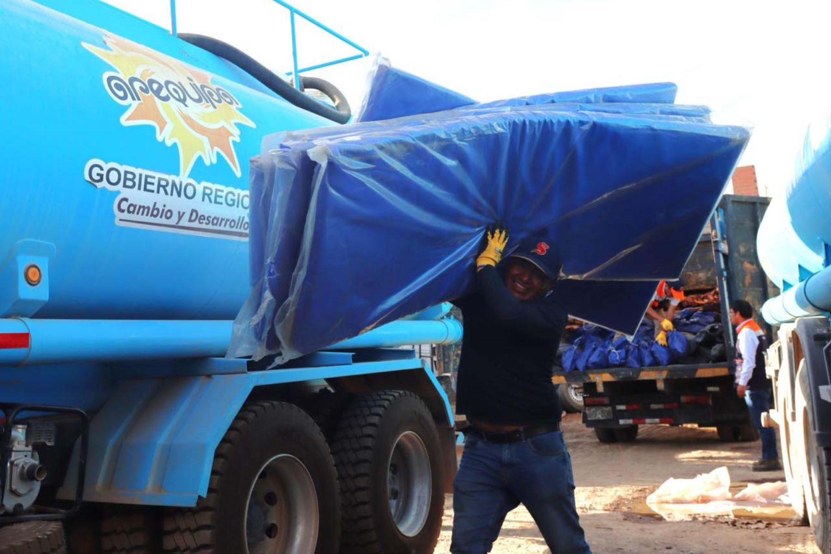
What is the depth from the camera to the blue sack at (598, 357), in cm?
1153.1
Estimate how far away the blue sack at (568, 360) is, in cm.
1171.9
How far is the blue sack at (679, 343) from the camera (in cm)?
1125.0
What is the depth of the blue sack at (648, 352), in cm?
1128.9
